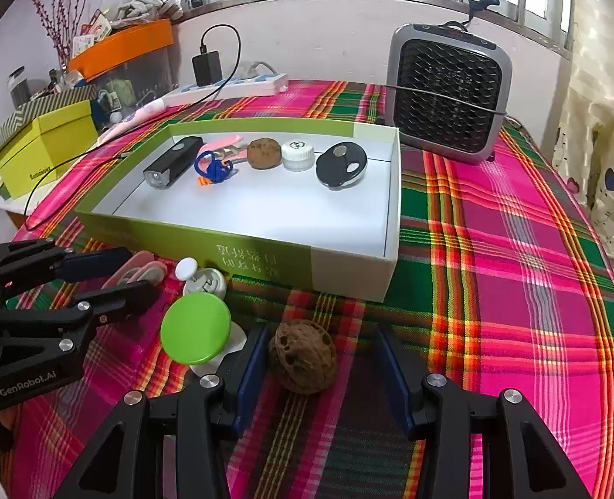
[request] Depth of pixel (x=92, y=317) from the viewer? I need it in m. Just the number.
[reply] 0.096
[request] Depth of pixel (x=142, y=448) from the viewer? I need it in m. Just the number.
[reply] 0.046
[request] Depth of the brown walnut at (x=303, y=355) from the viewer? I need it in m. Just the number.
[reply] 0.095
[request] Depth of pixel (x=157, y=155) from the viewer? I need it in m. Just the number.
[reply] 0.240
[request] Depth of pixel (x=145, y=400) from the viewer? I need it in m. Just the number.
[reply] 0.062
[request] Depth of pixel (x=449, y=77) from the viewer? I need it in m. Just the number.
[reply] 0.171
